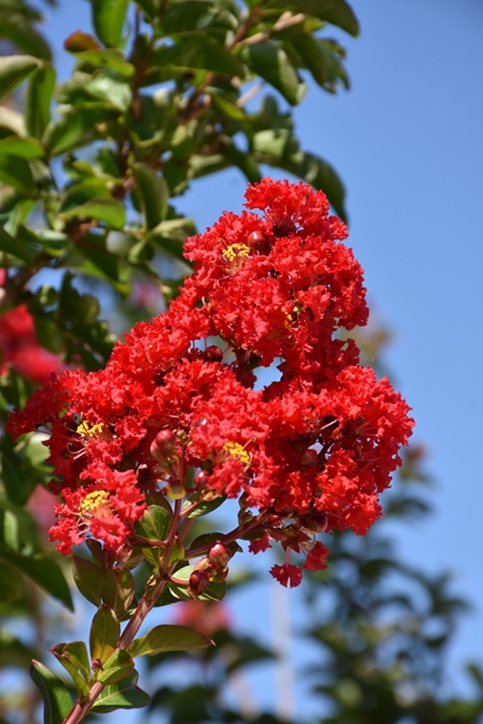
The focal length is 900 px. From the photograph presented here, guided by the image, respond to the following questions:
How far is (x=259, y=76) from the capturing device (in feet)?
7.39

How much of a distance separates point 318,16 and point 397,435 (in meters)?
1.32

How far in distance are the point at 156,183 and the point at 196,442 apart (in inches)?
41.8

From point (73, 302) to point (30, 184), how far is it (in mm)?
298

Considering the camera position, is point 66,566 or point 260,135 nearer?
point 260,135

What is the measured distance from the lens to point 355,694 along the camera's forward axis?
148 inches

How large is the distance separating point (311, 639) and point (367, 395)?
2975mm

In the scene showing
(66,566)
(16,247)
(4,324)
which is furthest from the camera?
(66,566)

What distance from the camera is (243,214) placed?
1365mm

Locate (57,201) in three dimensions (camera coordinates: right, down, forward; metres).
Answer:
(-0.45, -0.39, 2.18)

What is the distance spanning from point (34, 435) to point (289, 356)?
3.14 feet

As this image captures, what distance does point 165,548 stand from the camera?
121cm

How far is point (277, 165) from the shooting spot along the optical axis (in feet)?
7.77

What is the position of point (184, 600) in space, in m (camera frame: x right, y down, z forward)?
(-0.08, 0.34, 1.27)

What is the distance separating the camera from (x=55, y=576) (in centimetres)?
189

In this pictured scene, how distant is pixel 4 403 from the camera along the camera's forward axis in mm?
2172

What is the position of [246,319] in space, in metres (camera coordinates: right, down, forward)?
(0.01, -0.06, 1.21)

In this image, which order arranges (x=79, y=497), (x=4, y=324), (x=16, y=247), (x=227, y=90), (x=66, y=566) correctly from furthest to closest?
(x=66, y=566), (x=4, y=324), (x=227, y=90), (x=16, y=247), (x=79, y=497)

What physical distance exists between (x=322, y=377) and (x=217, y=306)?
0.18 metres

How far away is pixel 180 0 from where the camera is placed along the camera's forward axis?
6.85 ft

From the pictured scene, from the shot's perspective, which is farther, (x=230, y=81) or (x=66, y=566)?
(x=66, y=566)

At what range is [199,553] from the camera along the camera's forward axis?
1.23 m

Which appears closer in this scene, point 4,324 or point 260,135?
point 260,135
